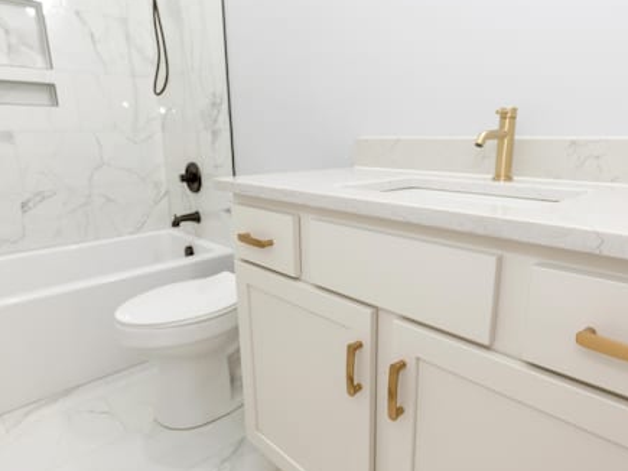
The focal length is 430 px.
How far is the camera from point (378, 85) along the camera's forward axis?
4.30 feet

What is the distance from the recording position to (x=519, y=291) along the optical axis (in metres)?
0.58

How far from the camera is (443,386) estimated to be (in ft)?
2.25

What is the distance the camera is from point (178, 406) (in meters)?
1.48

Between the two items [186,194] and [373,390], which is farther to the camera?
[186,194]

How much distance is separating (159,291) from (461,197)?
1.10 meters

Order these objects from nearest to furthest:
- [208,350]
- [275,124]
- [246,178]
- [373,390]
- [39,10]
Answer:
1. [373,390]
2. [246,178]
3. [208,350]
4. [275,124]
5. [39,10]

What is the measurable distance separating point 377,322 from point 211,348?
822 mm

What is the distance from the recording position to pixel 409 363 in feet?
2.39

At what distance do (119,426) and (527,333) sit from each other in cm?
146

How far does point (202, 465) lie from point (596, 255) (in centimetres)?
127

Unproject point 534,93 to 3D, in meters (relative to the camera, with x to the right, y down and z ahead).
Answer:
(0.52, -0.33, 1.00)

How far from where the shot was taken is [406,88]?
1241mm

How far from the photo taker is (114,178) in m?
2.33

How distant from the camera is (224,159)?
2.01 meters

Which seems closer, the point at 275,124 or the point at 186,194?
the point at 275,124

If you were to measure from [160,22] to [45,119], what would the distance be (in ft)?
2.41

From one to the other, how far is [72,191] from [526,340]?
7.35 ft

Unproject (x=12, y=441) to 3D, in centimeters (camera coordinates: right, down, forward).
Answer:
(-100, 68, 146)

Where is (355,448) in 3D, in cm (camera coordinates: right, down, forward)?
(9, 44, 87)

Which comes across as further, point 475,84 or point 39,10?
point 39,10

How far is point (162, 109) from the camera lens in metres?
2.41

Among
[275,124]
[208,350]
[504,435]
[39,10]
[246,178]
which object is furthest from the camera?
[39,10]
